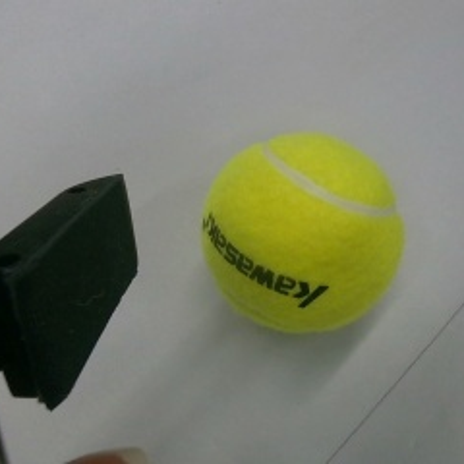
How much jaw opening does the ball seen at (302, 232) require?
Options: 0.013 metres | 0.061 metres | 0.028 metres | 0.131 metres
0.061 metres
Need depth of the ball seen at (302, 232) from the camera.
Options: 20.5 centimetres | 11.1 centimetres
11.1 centimetres
